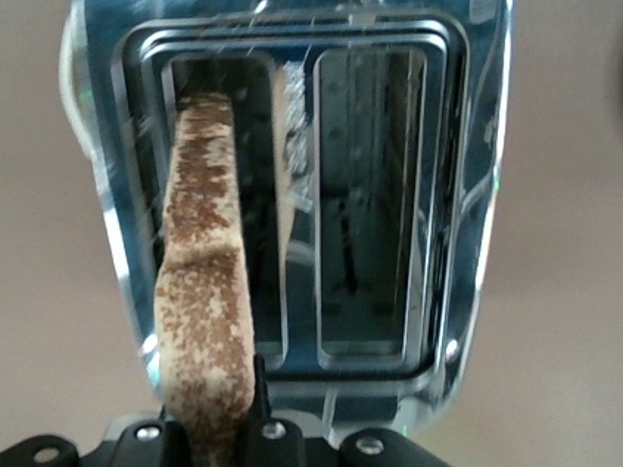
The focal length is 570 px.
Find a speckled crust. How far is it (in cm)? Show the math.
Pixel: (209, 270)
Edge pixels: (155, 311), (251, 302)
Size in the image = sqrt((251 - 155)^2 + (311 - 302)^2) = 96 px
Real size: about 2.1 cm
Distance from the camera = focal length * real size / size in the image = 570 * 2.1 / 96 = 12.5 cm
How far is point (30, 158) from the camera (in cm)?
42.0
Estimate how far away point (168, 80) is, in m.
0.199
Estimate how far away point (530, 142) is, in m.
0.392
